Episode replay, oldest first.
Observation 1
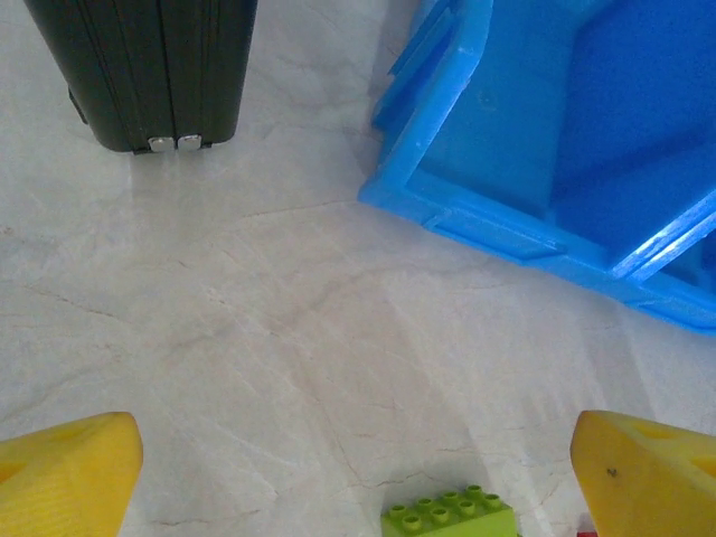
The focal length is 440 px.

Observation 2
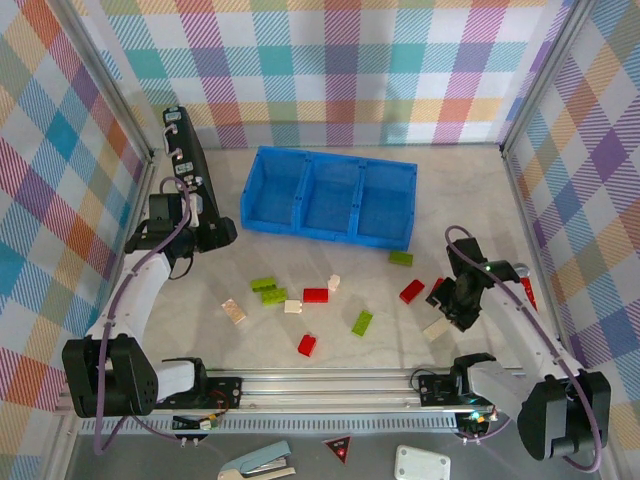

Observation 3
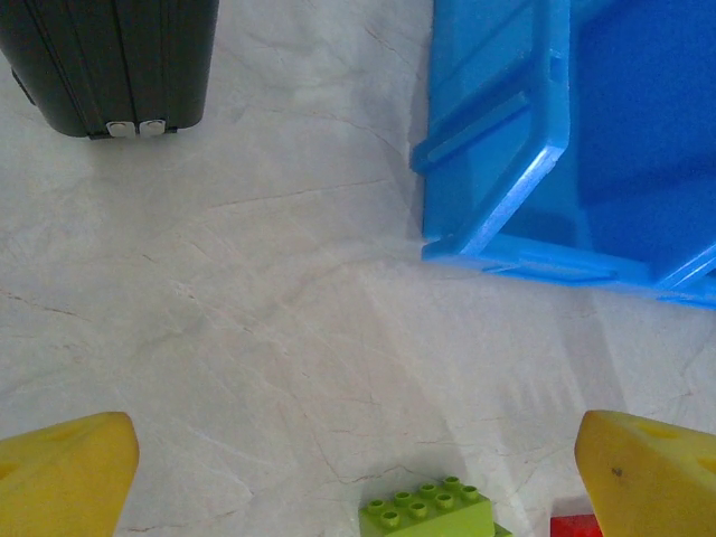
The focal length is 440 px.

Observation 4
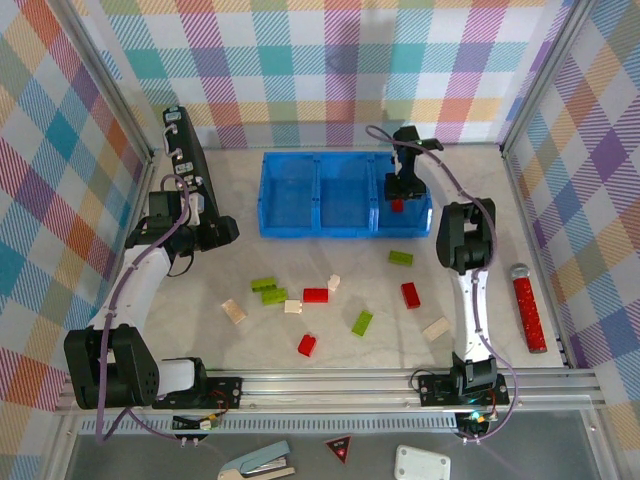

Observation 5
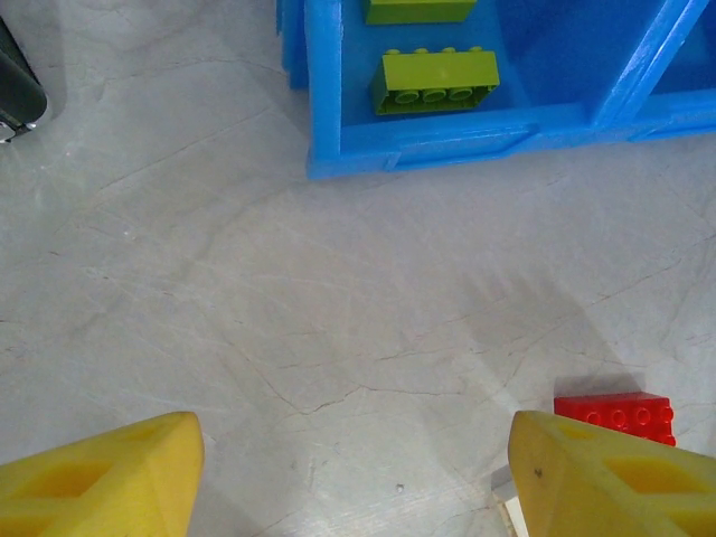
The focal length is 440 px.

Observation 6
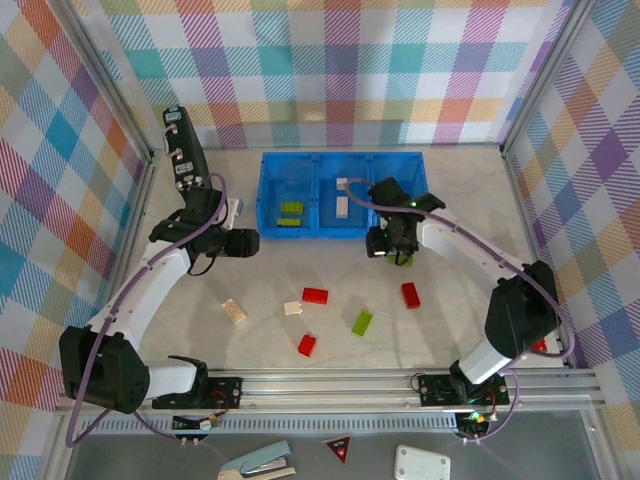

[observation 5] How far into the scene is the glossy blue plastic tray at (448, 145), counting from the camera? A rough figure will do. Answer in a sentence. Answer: The glossy blue plastic tray at (448, 145) has a depth from the camera of 0.21 metres.
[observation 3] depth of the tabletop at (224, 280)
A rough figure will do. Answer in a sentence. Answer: Relative to the camera, the tabletop at (224, 280) sits at a depth of 0.22 metres.
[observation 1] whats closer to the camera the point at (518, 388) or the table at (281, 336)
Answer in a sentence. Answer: Between the point at (518, 388) and the table at (281, 336), the lens is nearest to the table at (281, 336).
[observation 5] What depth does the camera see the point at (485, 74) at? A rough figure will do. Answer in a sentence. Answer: The range from the camera to the point at (485, 74) is 0.24 metres.
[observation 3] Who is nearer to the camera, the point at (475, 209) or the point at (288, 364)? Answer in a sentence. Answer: Checking the point at (475, 209) against the point at (288, 364), the one with less depth is the point at (475, 209).
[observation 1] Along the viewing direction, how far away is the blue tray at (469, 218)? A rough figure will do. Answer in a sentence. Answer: The blue tray at (469, 218) lies at roughly 0.22 metres from the camera.
